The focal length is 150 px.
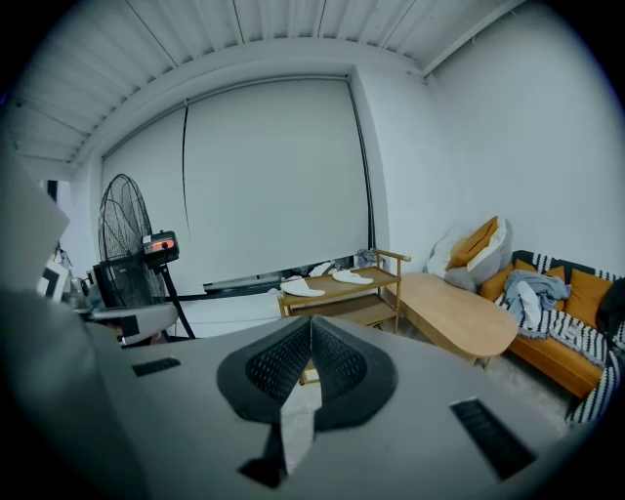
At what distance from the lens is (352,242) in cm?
142.1

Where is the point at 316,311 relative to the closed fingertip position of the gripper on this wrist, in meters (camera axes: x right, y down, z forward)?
(0.028, 0.363, 0.806)

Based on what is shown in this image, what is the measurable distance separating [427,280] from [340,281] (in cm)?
82.2

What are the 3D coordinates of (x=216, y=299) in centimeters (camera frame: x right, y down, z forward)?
(-102.6, 55.0, 134.0)

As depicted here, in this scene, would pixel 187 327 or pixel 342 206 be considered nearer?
pixel 187 327

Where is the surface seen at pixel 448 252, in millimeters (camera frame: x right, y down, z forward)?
(1290, 51, 1117)

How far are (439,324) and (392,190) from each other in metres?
1.011

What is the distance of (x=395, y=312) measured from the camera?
2.578ft

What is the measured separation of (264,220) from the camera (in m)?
1.215

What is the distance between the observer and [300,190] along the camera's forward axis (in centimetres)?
122.4

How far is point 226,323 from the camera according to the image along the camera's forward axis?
115.0 centimetres

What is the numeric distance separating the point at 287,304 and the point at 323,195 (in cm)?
96.6

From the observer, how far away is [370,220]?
1.381m

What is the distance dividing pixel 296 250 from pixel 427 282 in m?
1.160

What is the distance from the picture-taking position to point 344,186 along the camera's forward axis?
4.205ft

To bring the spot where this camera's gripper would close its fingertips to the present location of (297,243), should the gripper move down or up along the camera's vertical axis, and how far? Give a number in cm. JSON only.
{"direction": "up", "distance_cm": 8.4}

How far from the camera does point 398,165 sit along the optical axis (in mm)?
1058

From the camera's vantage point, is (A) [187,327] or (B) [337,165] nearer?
(A) [187,327]

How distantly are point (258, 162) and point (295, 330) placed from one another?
4.513 feet

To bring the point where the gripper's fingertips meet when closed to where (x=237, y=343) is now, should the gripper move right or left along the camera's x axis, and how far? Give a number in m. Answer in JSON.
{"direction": "left", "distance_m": 0.031}

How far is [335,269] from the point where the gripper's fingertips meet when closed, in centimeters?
119.6

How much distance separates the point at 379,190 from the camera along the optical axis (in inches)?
46.18

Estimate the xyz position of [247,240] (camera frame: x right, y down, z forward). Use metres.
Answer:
(-0.577, -0.056, 1.220)

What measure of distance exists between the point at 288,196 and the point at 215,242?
0.772 metres

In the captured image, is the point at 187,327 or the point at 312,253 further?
the point at 312,253
